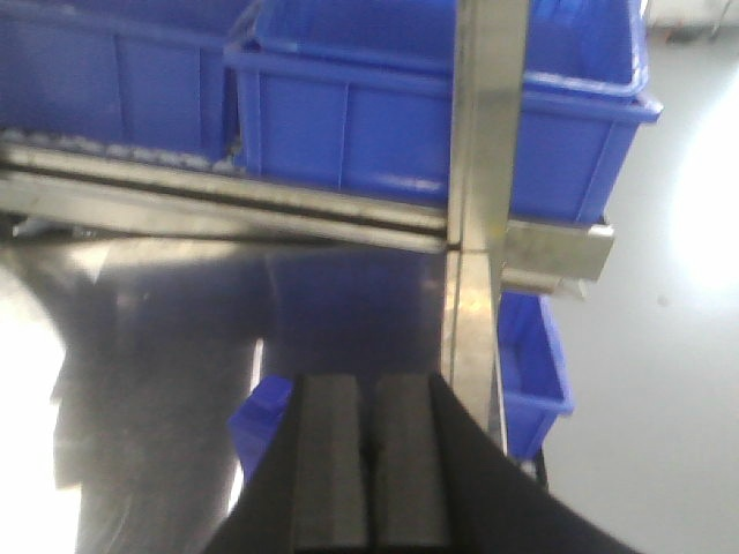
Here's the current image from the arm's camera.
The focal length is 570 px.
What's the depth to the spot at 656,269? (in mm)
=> 2235
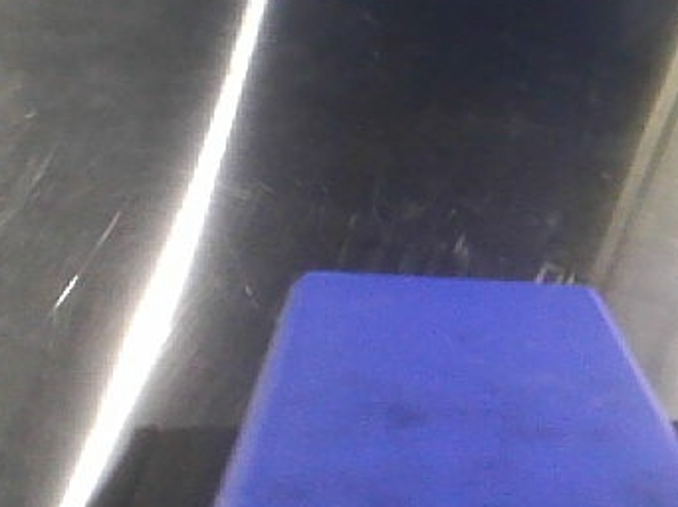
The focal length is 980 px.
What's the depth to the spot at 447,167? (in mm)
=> 317
